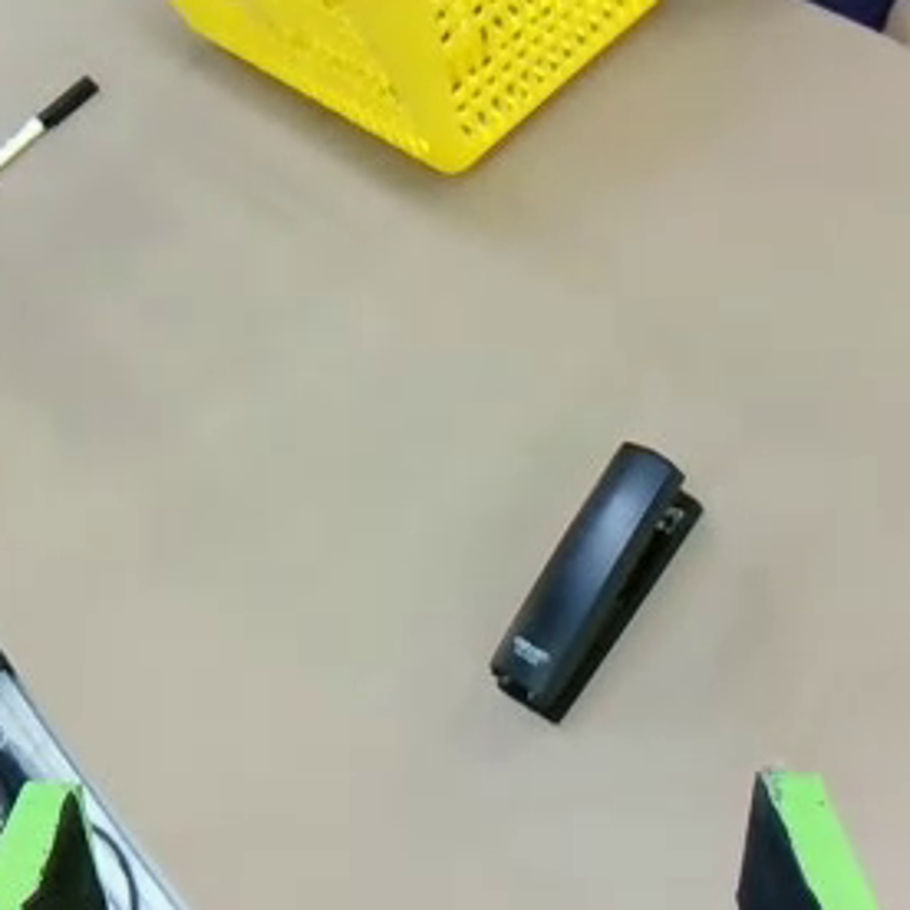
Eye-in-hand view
If the photo were flipped vertically, which side would the black stapler be on, left or right?
a. left
b. right
b

If you kept only the pixel columns with index below width / 2, would the black stapler still be visible?
a. no
b. yes
a

